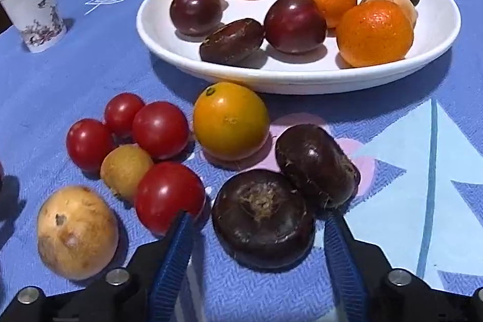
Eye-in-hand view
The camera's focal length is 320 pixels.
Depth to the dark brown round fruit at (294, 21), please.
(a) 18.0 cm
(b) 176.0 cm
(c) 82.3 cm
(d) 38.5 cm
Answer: (a)
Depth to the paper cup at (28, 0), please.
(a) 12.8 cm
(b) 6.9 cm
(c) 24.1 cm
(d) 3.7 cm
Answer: (c)
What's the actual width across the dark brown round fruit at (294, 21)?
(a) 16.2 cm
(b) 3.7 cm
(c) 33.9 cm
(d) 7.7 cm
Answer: (b)
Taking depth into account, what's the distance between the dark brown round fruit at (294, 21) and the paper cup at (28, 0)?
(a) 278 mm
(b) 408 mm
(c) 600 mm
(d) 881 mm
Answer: (a)
